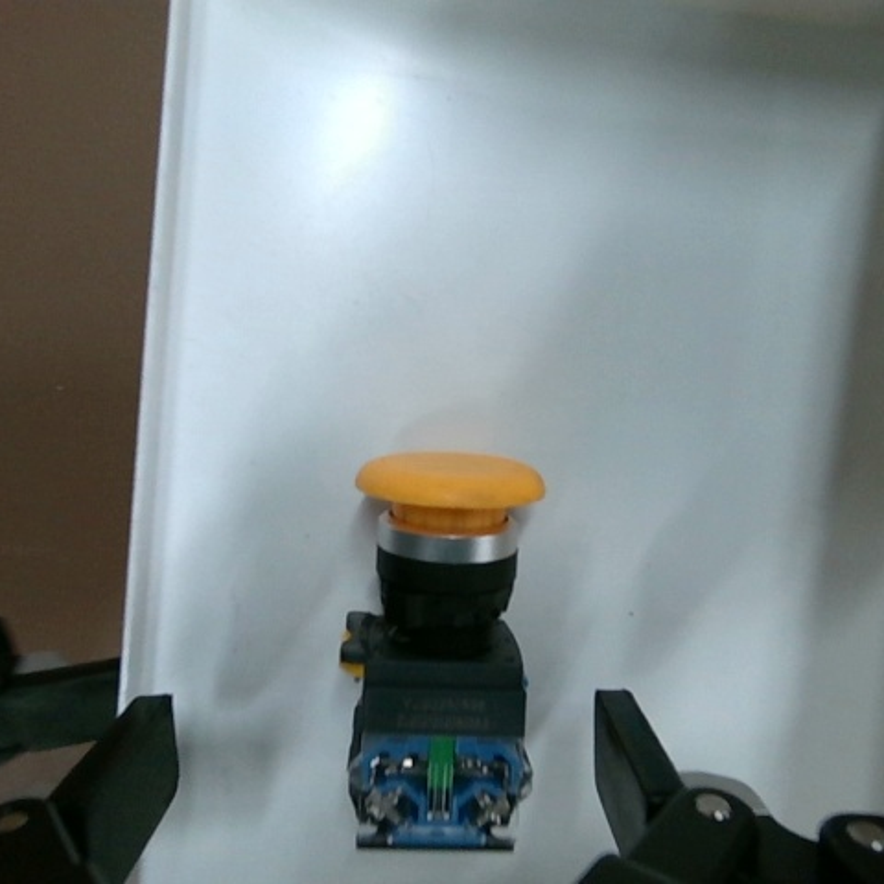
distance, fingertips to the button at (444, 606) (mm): 31
